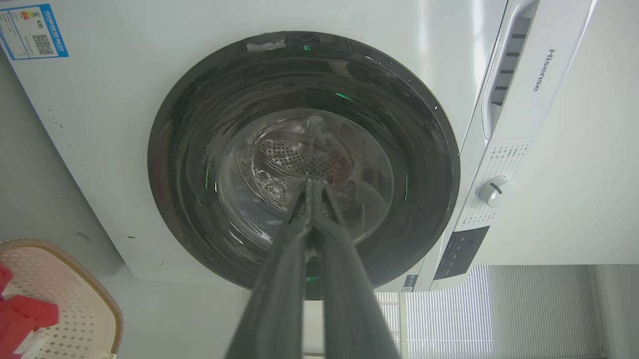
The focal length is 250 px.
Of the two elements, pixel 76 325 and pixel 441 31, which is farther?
pixel 76 325

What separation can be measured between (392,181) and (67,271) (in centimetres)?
52.2

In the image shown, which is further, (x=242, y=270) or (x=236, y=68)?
(x=242, y=270)

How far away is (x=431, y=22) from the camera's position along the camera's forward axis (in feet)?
0.953

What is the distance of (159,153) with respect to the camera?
377mm

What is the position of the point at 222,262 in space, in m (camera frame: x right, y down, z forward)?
(-0.185, 0.176, 0.477)

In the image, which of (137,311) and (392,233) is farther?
(137,311)

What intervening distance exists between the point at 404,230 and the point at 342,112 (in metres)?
0.236

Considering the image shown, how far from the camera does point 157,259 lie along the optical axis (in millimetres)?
581

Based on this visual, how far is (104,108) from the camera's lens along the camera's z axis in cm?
38.5

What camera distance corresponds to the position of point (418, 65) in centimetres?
31.5

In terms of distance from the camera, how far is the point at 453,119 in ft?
1.153

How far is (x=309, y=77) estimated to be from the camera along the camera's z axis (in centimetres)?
31.9

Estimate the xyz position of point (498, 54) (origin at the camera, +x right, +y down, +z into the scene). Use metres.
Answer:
(0.234, -0.153, 0.306)

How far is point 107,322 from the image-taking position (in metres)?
0.418

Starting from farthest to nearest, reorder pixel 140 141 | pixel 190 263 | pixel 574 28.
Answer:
1. pixel 190 263
2. pixel 140 141
3. pixel 574 28

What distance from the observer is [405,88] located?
12.27 inches

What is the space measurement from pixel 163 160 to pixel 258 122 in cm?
16.2

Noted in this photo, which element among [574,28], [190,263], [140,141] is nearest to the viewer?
[574,28]

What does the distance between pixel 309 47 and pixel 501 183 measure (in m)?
0.385

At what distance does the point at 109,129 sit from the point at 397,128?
0.470 meters

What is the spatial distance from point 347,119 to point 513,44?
0.233 m

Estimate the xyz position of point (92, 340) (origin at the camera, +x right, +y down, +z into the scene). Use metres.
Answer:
(-0.407, 0.304, 0.414)
